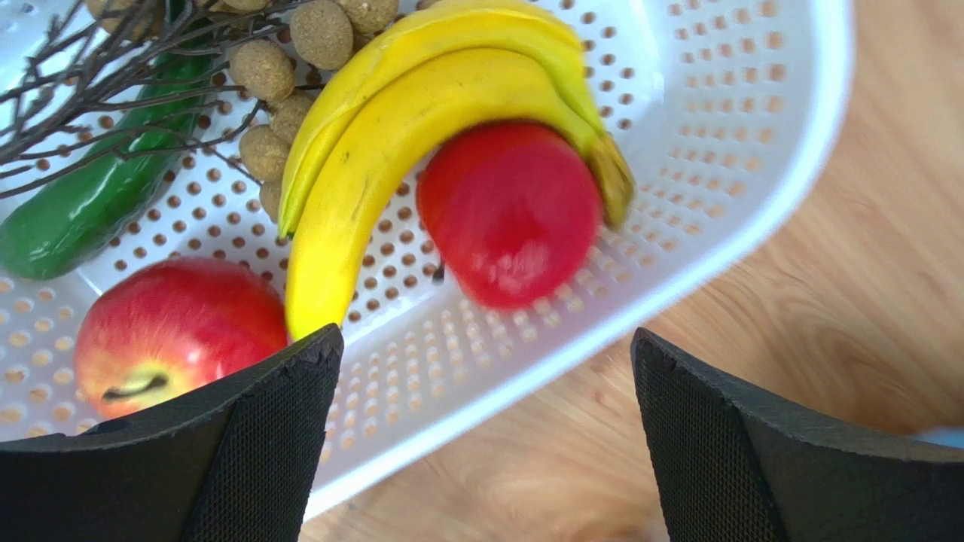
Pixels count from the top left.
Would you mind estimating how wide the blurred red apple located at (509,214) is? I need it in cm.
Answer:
7.0 centimeters
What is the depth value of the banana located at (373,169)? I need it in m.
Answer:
0.179 meters
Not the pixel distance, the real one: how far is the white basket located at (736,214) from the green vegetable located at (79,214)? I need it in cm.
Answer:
27.5 centimeters
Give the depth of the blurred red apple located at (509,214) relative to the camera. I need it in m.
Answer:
0.185 meters
